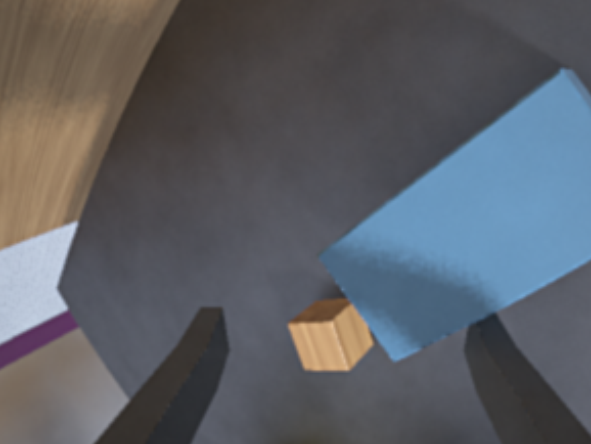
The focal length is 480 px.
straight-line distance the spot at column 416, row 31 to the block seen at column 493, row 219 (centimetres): 8.9
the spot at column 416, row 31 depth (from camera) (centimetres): 16.6
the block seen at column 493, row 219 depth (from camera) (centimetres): 11.3
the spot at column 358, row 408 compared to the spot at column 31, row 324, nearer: spot at column 358, row 408
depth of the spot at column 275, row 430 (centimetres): 29.1
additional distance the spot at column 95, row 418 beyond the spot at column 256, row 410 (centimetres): 26.5
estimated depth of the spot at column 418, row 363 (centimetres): 21.0
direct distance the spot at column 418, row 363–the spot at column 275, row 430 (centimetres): 12.8
